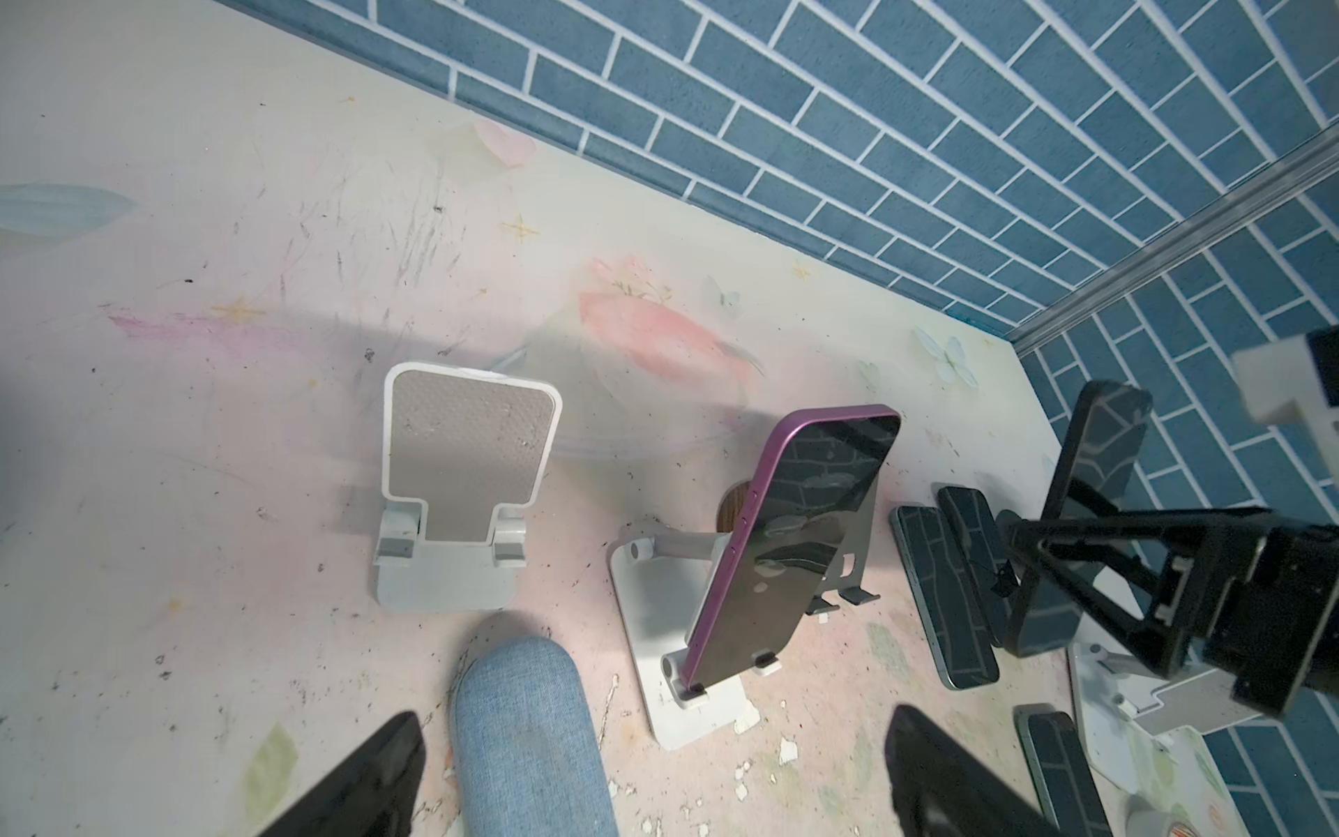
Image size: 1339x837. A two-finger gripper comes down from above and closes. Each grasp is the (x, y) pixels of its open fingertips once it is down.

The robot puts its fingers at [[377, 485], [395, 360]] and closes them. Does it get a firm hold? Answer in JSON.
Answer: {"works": true}

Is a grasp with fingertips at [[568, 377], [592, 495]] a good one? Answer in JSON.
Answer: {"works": false, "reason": "misses"}

